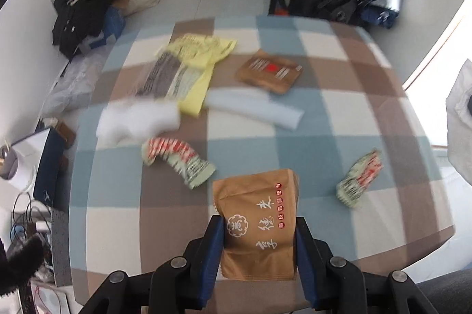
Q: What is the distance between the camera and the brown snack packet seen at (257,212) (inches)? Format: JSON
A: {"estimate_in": 4.2}
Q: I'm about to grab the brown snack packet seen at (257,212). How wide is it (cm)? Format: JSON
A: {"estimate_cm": 3.6}
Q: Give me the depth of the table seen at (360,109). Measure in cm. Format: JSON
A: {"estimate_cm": 22.2}
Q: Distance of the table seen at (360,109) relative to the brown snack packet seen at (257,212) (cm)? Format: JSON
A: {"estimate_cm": 19.3}
